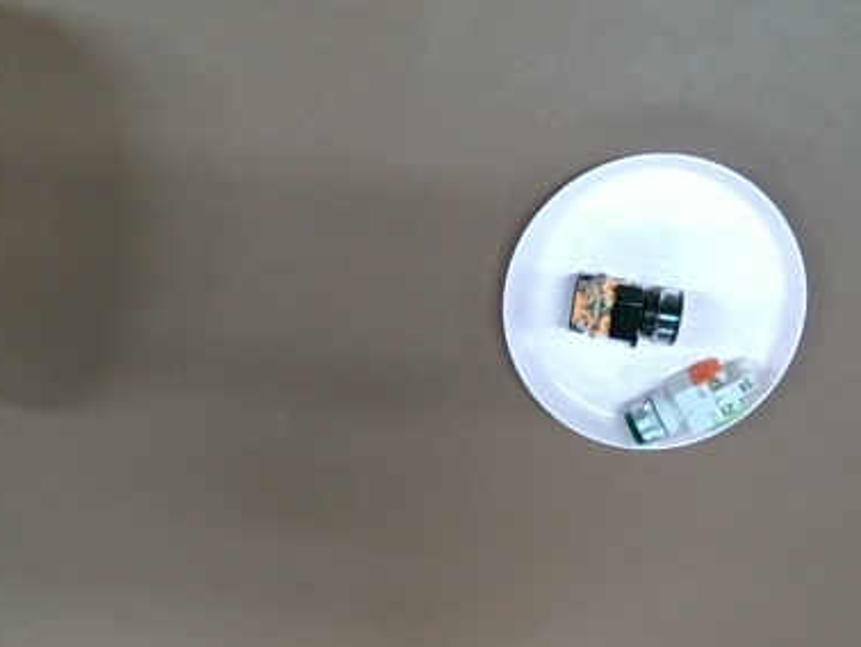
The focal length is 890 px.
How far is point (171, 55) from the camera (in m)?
0.528
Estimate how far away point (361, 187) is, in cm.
54.7
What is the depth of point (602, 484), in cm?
60.5
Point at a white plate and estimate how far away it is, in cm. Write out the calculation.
Pixel: (657, 219)
Edge pixels: (504, 301), (805, 301)
Size in pixels = 805 - 504 = 301 px
Actual size: about 18.5 cm
Distance from the camera = focal length * actual size / size in pixels = 890 * 18.5 / 301 = 54.7 cm
